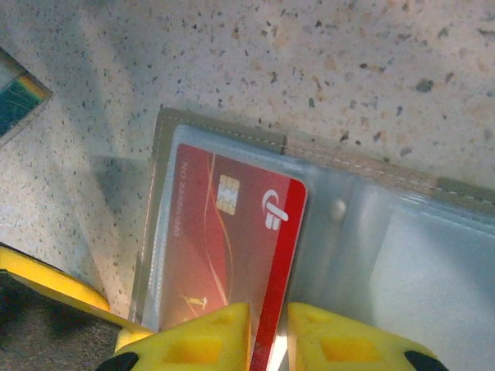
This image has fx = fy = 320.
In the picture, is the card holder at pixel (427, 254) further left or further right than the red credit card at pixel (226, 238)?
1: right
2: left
1: right
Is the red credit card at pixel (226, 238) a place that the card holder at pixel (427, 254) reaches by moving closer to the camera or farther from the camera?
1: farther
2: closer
1: farther
